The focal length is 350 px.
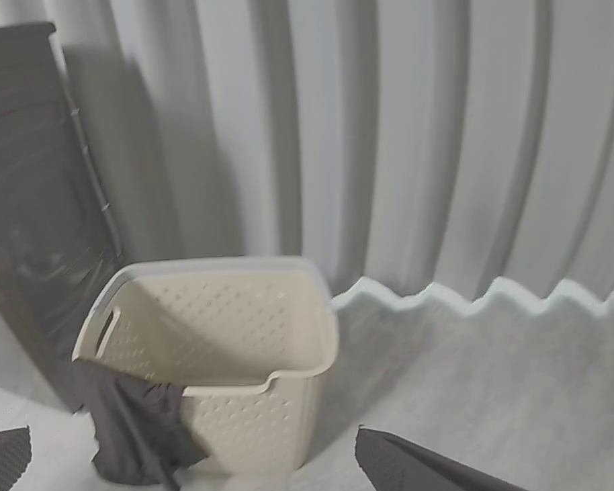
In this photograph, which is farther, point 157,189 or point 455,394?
point 157,189

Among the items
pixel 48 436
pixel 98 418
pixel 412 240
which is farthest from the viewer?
pixel 412 240

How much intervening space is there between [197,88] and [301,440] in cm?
78.5

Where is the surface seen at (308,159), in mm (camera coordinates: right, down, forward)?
(9, -211, 870)

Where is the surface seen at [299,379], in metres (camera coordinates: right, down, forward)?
(-0.004, 0.162, 0.420)

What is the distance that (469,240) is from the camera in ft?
3.066

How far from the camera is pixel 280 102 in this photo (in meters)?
0.773

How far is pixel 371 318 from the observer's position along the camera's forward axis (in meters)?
0.986

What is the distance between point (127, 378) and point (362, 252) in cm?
72.7

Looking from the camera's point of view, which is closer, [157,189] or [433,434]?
[433,434]

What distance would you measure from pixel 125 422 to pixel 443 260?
2.908 feet

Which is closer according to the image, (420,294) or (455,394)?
(455,394)

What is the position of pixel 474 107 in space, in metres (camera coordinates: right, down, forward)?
(0.396, -0.307, 0.781)

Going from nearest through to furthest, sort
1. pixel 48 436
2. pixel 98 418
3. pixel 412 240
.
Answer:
pixel 98 418 → pixel 48 436 → pixel 412 240

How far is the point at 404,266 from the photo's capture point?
97.3 cm

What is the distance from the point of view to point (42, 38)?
0.503 m

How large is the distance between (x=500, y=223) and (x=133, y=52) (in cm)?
99.2

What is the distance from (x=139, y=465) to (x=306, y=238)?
0.711 m

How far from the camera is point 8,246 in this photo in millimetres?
456

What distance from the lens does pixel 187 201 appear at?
0.891m

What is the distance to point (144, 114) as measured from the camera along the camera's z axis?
77.9 cm

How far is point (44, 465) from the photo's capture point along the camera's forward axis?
53.3 centimetres

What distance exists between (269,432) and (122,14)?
0.944 meters
